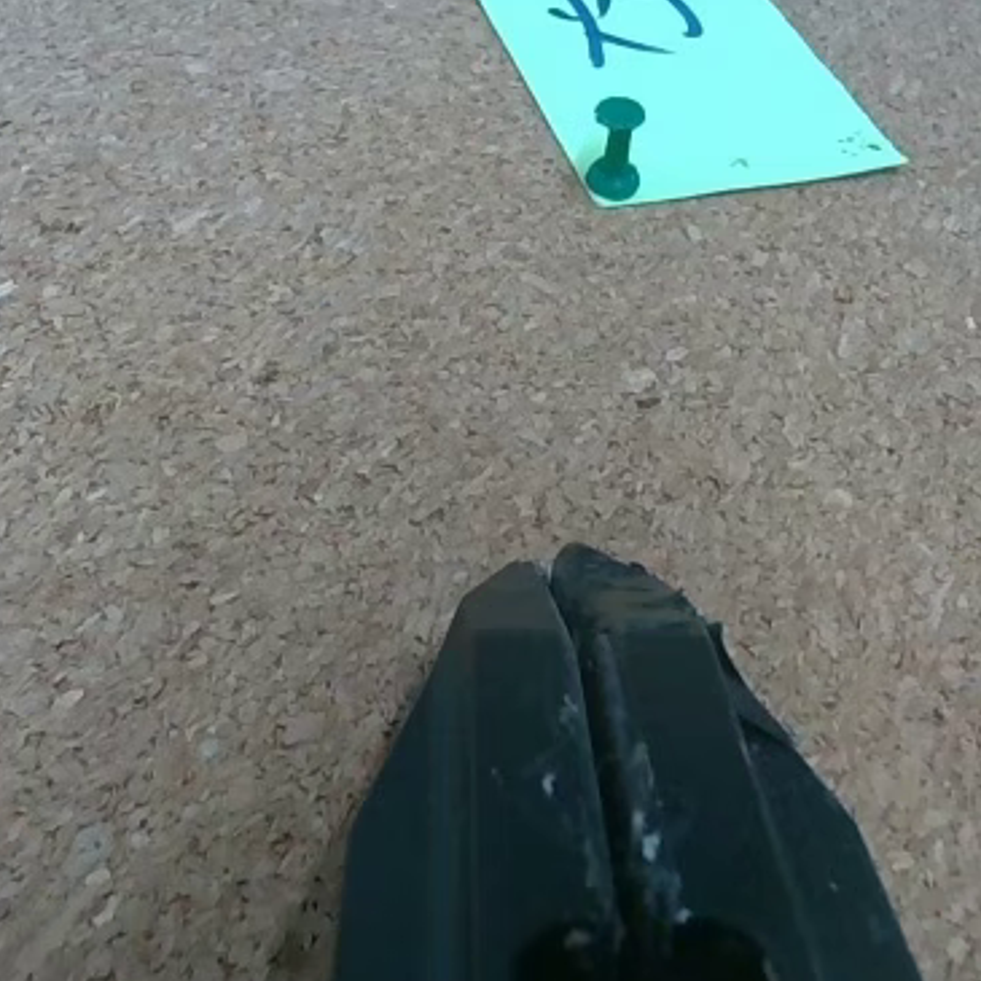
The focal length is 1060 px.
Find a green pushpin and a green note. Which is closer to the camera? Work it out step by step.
Green pushpin: pixel (614, 149), depth: about 14.4 cm
Green note: pixel (670, 60), depth: about 17.1 cm
Depths: 14.4 < 17.1
Closer: green pushpin
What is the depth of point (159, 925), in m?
0.085
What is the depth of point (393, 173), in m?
0.146
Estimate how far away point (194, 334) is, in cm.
12.5
